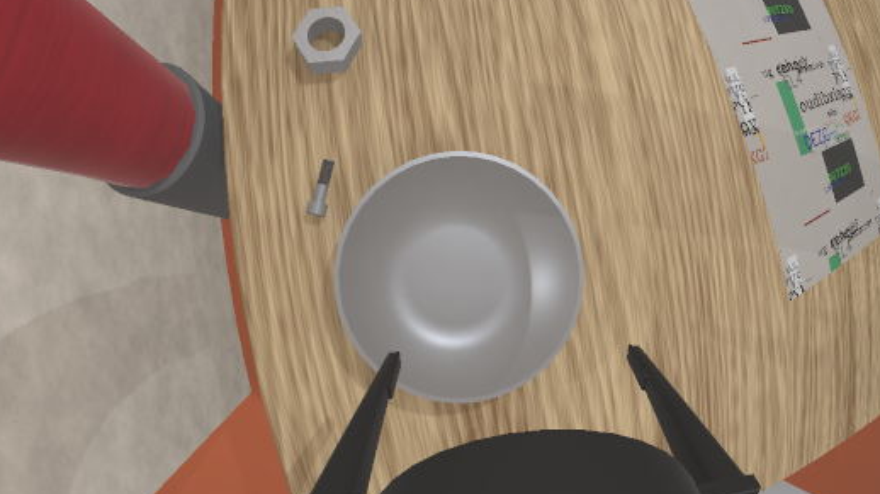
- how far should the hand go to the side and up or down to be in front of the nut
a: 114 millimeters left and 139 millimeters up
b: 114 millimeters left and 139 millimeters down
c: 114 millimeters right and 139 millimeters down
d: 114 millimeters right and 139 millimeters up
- a
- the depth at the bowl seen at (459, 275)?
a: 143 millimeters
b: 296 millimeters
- b
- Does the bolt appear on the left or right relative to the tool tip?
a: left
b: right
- a
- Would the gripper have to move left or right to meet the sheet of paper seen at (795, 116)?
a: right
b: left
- a
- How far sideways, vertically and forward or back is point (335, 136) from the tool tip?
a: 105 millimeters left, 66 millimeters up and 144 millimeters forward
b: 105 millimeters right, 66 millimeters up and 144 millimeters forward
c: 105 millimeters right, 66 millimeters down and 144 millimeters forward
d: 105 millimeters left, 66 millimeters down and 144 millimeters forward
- a
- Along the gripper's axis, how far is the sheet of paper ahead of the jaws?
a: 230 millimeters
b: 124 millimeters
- a
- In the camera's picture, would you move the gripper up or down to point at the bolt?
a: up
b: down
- a
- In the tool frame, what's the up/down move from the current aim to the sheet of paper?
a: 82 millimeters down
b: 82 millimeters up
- b
